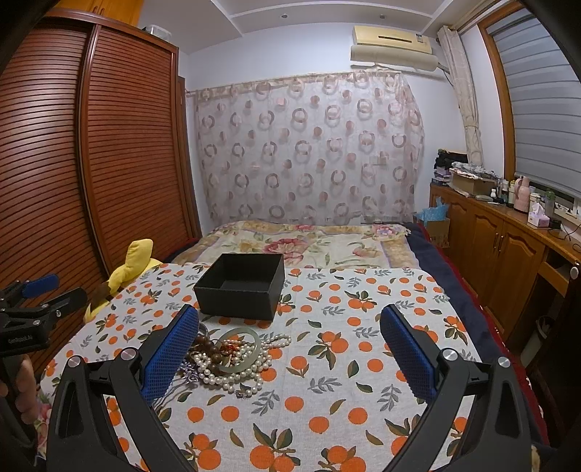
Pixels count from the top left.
farther from camera: the spot at [358, 390] or the spot at [318, 220]? Answer in a sentence. -> The spot at [318, 220] lies farther out.
I'd like to know the distance between the spot at [114, 291] and the spot at [181, 135]. No need to be exact. Tell me briefly. -> Best guess: 112 cm.
Find the difference in distance from the camera, the spot at [305, 153] versus the spot at [340, 384]. No need to be exact. Tell me briefly. -> Close to 179 cm.
